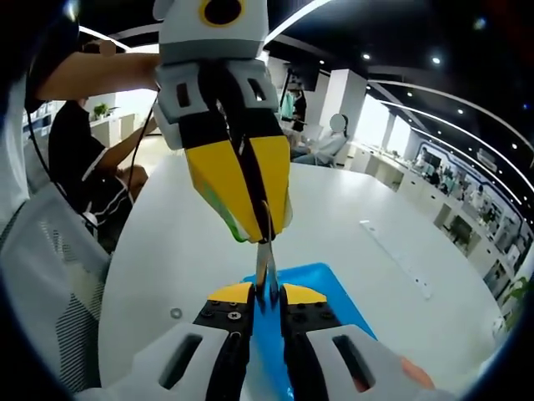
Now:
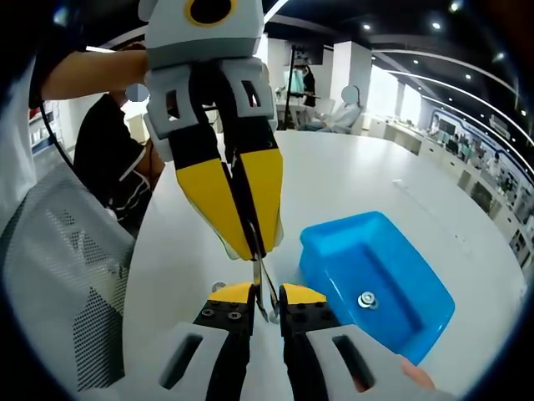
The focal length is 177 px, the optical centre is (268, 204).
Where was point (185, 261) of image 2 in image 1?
[150, 285]
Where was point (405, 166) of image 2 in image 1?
[378, 205]
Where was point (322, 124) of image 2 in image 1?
[306, 149]
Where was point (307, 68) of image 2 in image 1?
[301, 92]
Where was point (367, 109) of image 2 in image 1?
[354, 137]
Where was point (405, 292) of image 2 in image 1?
hidden
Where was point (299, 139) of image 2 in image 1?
hidden
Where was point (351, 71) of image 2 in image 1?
[344, 99]
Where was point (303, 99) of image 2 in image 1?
[291, 124]
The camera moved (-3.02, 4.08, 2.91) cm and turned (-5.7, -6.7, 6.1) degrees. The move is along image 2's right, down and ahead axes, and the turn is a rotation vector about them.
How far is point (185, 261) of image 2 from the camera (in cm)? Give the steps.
Match in image 1: (150, 285)
Lens distortion: too large to triangulate
Depth ≈ 18.4 cm
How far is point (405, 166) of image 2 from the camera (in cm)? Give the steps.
Match in image 1: (378, 205)
Lens distortion: too large to triangulate
Depth ≈ 52.0 cm
